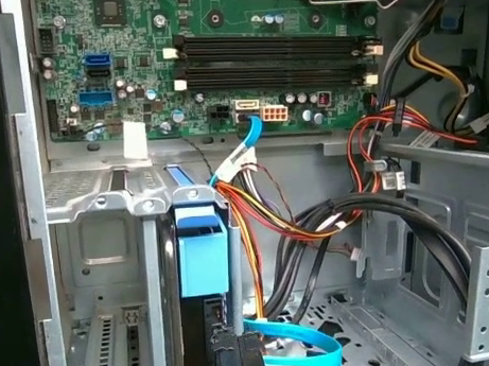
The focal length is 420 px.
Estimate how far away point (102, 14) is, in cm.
27.9
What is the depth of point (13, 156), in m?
0.142
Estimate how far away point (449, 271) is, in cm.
24.1
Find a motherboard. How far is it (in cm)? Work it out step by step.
Position in the image: (187, 36)
Edges: (35, 38), (374, 38)
Size in pixels = 374 - 35 = 339 px
Actual size: about 24.0 cm
Distance = focal length * actual size / size in pixels = 420 * 24.0 / 339 = 29.7 cm
